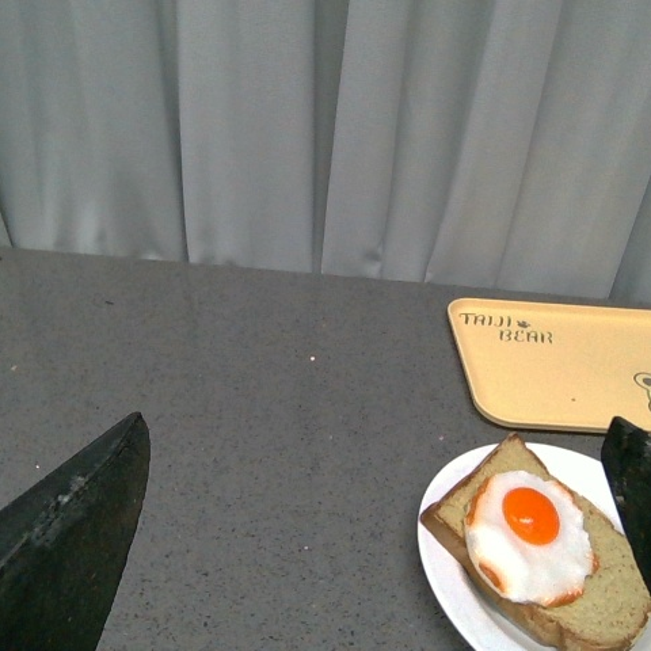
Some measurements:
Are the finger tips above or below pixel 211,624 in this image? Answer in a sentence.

The finger tips appear above pixel 211,624 in the image.

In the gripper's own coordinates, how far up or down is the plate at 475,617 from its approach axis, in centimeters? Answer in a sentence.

The TCP, moving up or down in the tool frame to center on the plate at 475,617, needs to go 24.9 cm down.

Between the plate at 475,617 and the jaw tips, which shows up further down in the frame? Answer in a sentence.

The plate at 475,617 is further down in the frame.

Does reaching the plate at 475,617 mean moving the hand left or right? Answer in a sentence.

The lateral correction needed for the plate at 475,617 is to the right.

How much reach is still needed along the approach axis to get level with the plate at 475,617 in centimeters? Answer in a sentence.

In the gripper's forward direction, the gap from the tips to the plate at 475,617 measures 11.9 cm.

